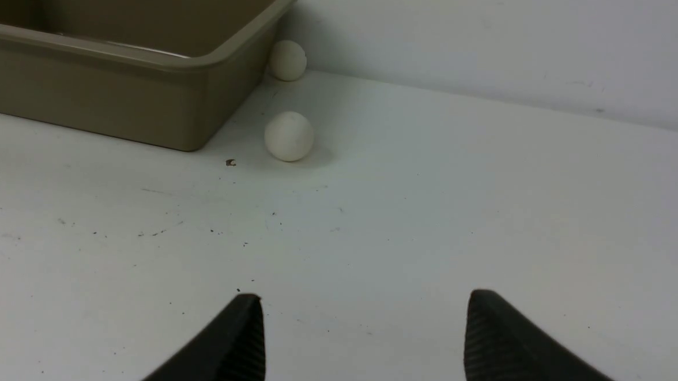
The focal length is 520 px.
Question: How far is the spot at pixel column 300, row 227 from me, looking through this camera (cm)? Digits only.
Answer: 36.9

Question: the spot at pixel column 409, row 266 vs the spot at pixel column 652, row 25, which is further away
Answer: spot at pixel column 652, row 25

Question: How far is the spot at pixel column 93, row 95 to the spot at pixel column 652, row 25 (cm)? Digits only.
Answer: 50.8

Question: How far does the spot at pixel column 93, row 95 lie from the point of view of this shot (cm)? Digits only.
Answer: 40.2

